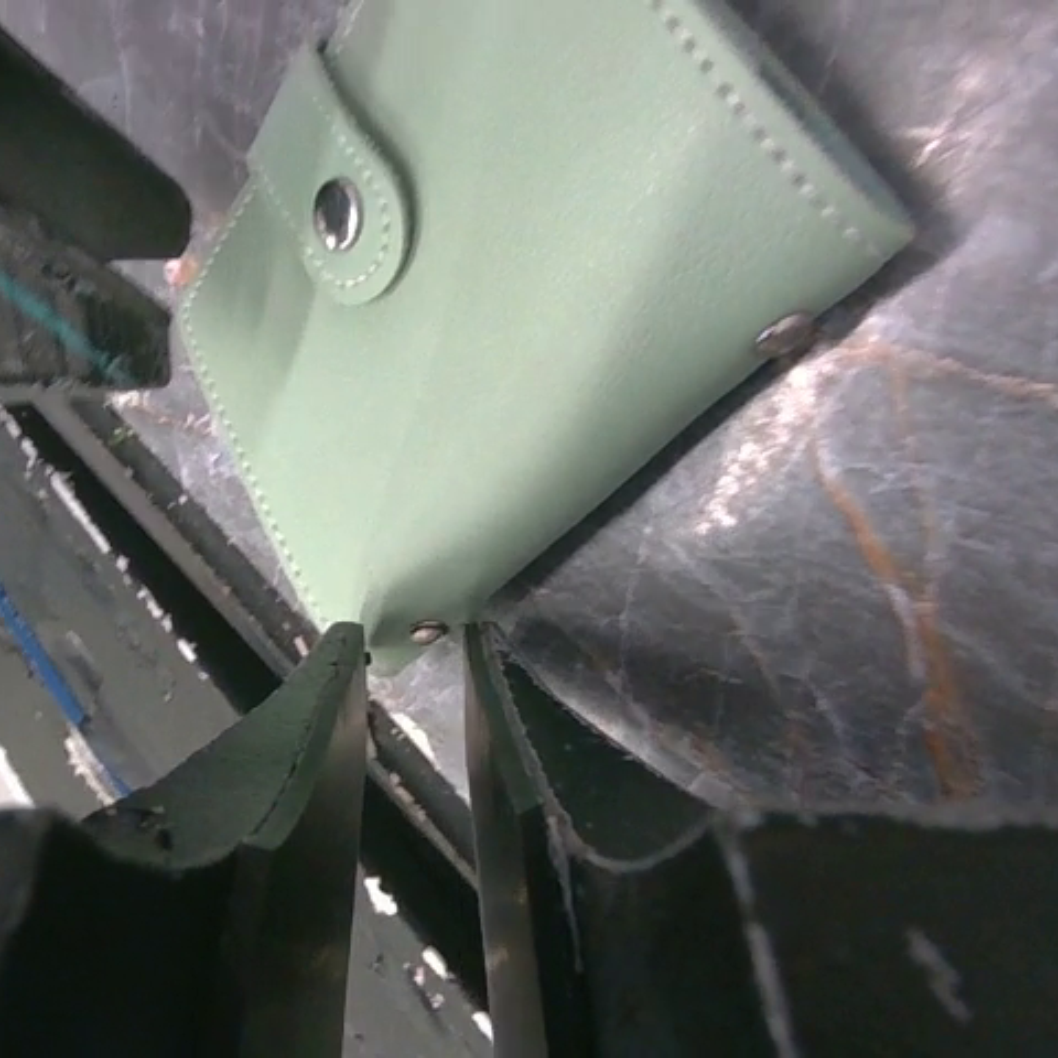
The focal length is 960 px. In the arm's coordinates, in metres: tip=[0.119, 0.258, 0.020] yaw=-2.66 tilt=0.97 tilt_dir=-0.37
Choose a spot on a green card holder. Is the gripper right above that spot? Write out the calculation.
Green card holder: at (554, 208)
Spot straight below the gripper: (423, 639)
Gap right in the picture ≈ 0.028 m
Gap up in the picture ≈ 0.062 m
Picture right, in the arm's axes = (cos(yaw), sin(yaw)) = (cos(-2.66), sin(-2.66)) = (-0.886, -0.463)
Picture up, in the arm's axes = (-sin(yaw), cos(yaw)) = (0.463, -0.886)
Move = gap right × picture right + gap up × picture up = 0.028 × (-0.886, -0.463) + 0.062 × (0.463, -0.886) = (0.004, -0.068) m
Target = tip + move = (0.119, 0.258) + (0.004, -0.068) = (0.123, 0.190) m
Length of the move = √(0.004² + (-0.068)²) = 0.068 m
Lined up (within 0.02 m)? 0.068 ≥ 0.02, so no
